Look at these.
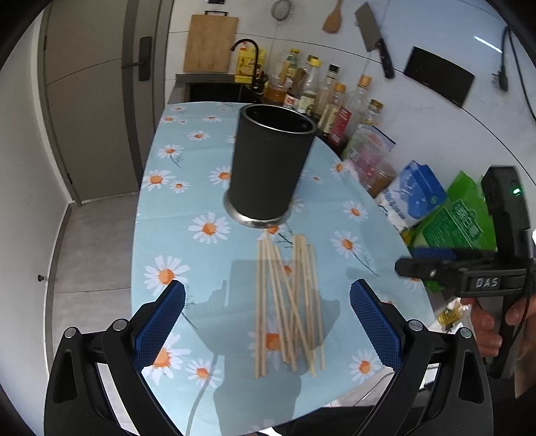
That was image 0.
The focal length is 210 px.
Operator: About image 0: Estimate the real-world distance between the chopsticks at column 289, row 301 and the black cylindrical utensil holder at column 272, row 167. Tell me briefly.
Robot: Looks like 17.2cm.
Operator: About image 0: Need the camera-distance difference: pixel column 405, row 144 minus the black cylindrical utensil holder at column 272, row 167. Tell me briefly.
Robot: Something like 13.2cm.
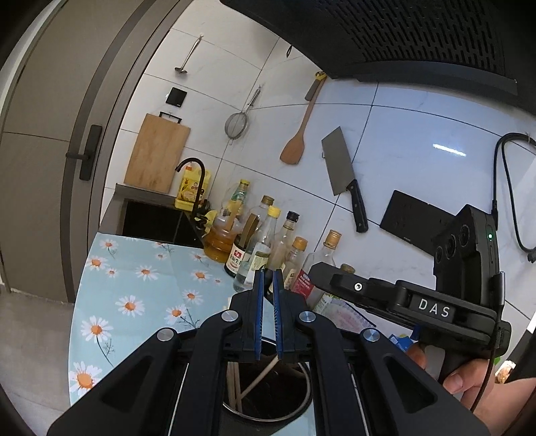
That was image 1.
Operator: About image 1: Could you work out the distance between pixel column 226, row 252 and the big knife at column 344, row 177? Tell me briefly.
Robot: Best guess: 41.7cm.
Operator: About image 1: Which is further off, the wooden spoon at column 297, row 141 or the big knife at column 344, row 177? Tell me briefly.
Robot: It would be the wooden spoon.
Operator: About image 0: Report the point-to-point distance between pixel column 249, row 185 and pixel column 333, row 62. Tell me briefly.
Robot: approx 59.9cm
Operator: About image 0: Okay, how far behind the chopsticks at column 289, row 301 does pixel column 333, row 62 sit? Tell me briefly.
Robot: Depth difference is 25.9cm.
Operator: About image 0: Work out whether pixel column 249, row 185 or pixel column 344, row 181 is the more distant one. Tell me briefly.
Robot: Pixel column 344, row 181 is further.
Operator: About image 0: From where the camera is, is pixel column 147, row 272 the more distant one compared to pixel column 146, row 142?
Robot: No
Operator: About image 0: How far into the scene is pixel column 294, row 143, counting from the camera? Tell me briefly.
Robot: 22.5cm.
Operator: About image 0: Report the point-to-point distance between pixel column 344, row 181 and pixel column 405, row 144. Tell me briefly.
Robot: Looks like 18.1cm.
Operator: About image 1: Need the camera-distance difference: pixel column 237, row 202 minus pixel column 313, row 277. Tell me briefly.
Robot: Approximately 46.8cm.
